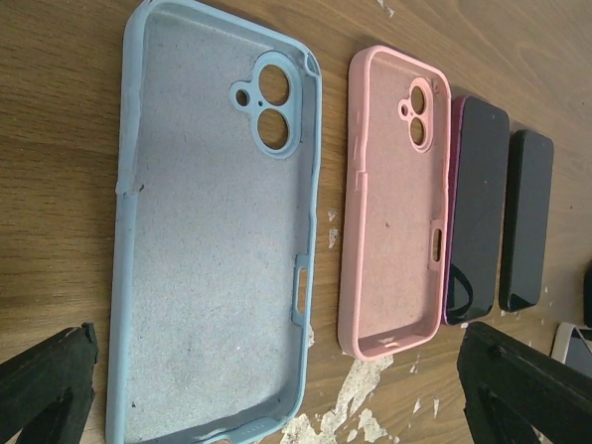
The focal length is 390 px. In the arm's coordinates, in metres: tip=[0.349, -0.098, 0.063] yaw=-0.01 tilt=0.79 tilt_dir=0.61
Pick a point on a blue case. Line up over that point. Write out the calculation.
Blue case: pixel (216, 227)
Where the gripper would land: (186, 309)
Gap right in the picture: about 0.012 m
Gap up in the picture: about 0.027 m
Picture right, in the arm's axes = (cos(yaw), sin(yaw)) = (cos(-0.01), sin(-0.01)) = (1.000, -0.010)
Picture up, in the arm's axes = (-sin(yaw), cos(yaw)) = (0.010, 1.000)
Move = gap right * picture right + gap up * picture up = 0.012 * (1.000, -0.010) + 0.027 * (0.010, 1.000) = (0.012, 0.027) m
Goal = tip + move = (0.349, -0.098) + (0.012, 0.027) = (0.361, -0.071) m
Distance to move = sqrt(0.012^2 + 0.027^2) = 0.030 m
Already lined up (within 0.02 m)? 0.030 >= 0.02, so no
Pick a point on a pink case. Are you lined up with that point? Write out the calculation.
Pink case: pixel (396, 208)
Where the gripper would land: (186, 309)
Gap right in the picture: about 0.121 m
Gap up in the picture: about 0.031 m
Picture right, in the arm's axes = (cos(yaw), sin(yaw)) = (cos(-0.01), sin(-0.01)) = (1.000, -0.010)
Picture up, in the arm's axes = (-sin(yaw), cos(yaw)) = (0.010, 1.000)
Move = gap right * picture right + gap up * picture up = 0.121 * (1.000, -0.010) + 0.031 * (0.010, 1.000) = (0.121, 0.030) m
Goal = tip + move = (0.349, -0.098) + (0.121, 0.030) = (0.470, -0.068) m
Distance to move = sqrt(0.121^2 + 0.030^2) = 0.125 m
Lined up (within 0.02 m)? 0.125 >= 0.02, so no
